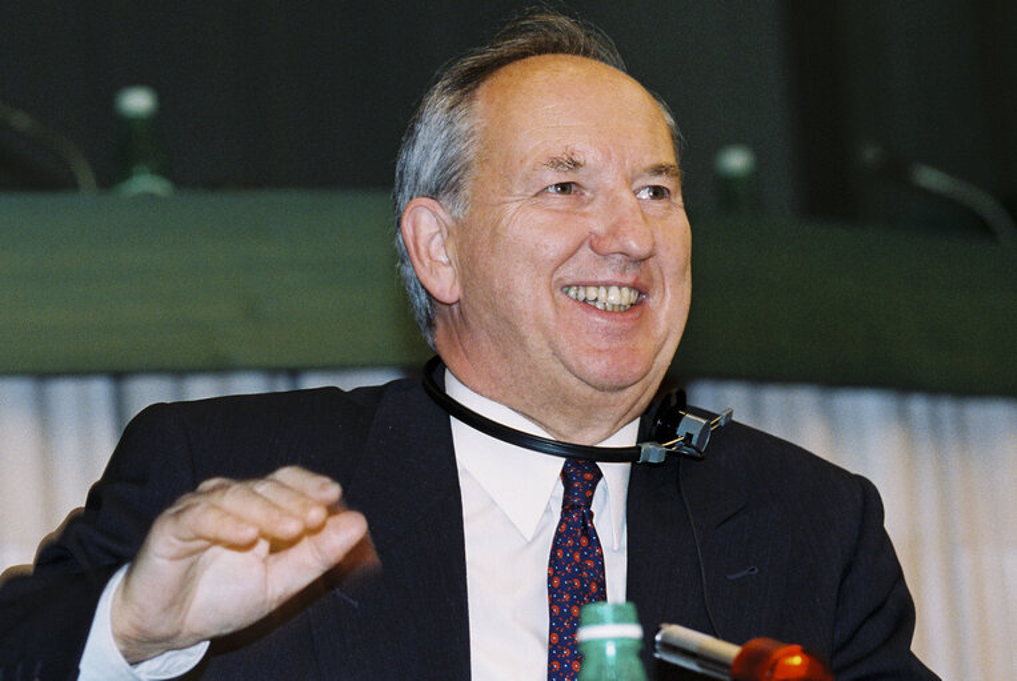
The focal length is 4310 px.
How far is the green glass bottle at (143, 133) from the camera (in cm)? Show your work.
Endpoints: (143, 85), (145, 195)
True span: about 8.6 cm
Apparent span = sqrt((145 - 143)^2 + (195 - 85)^2) = 110 px
Distance = focal length * true span / apparent span = 4310 * 8.6 / 110 = 337.0 cm
